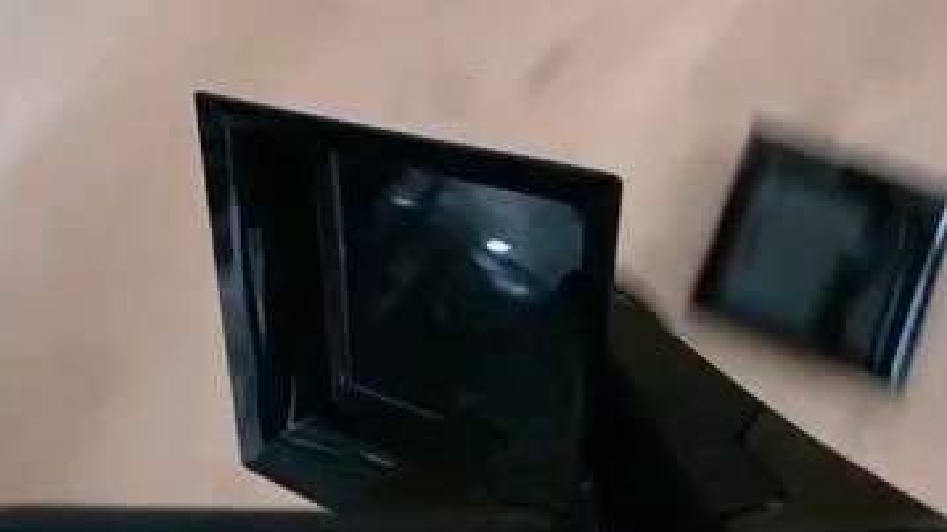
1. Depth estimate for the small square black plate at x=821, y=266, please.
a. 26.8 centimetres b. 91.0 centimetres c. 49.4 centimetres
a. 26.8 centimetres
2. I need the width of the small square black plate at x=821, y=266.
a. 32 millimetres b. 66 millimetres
b. 66 millimetres
